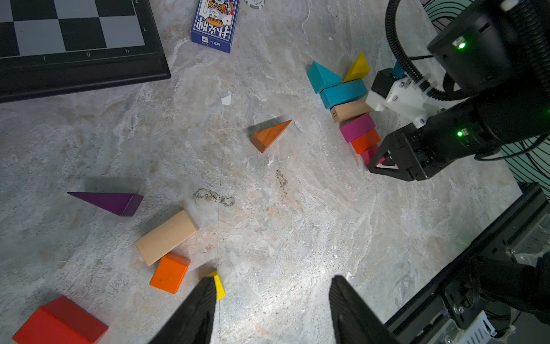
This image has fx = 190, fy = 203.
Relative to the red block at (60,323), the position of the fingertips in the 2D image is higher.
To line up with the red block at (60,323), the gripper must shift left.
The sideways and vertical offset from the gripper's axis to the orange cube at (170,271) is 10.9 centimeters to the left and 9.4 centimeters down.
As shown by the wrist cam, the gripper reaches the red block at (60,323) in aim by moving down.
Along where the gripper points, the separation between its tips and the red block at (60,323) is 3.9 centimeters.
